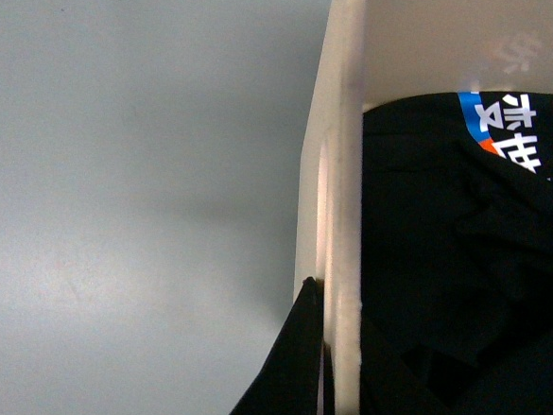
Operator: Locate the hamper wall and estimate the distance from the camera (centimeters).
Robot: 342,177, 7 cm
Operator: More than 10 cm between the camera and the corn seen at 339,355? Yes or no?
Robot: Not in frame.
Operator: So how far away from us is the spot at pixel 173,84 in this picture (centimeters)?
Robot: 35 cm.
